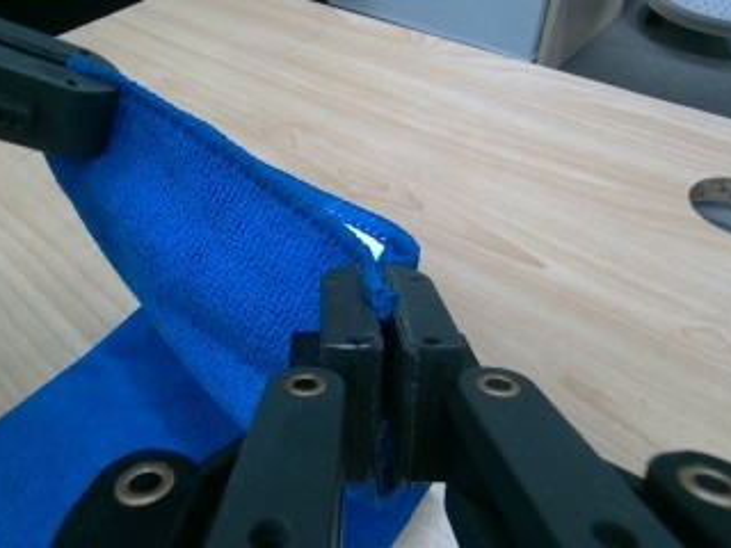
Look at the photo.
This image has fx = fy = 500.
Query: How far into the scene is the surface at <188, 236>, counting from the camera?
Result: 125mm
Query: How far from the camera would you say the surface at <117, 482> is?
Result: 52mm
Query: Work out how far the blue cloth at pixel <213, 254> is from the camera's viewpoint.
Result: 120mm
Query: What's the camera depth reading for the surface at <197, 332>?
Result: 127mm
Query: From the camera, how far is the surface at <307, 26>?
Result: 446mm
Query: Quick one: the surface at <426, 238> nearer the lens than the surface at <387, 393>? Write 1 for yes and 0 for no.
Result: 0
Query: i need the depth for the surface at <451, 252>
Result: 261mm
